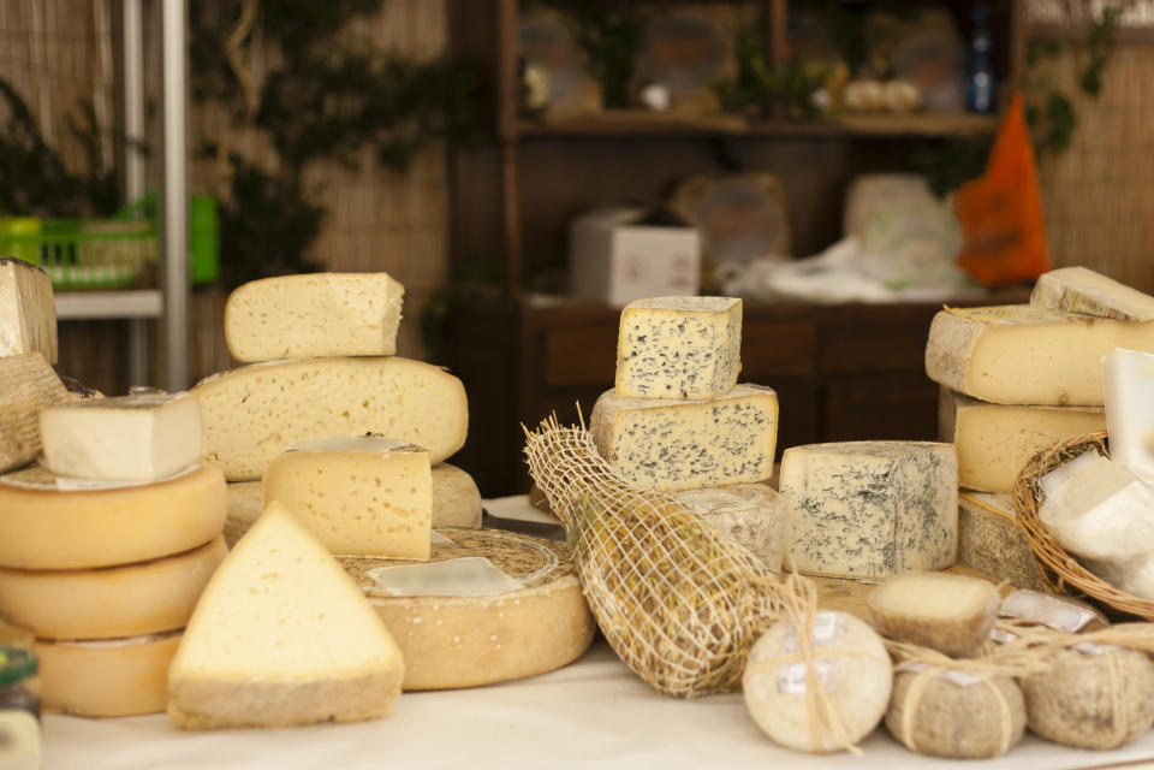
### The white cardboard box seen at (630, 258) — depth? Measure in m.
3.85m

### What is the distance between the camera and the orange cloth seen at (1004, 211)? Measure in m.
4.17m

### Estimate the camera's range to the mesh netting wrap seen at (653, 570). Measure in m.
1.91m

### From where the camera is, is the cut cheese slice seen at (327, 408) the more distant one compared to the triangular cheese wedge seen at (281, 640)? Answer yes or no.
yes

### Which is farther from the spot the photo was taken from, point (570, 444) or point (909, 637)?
point (570, 444)

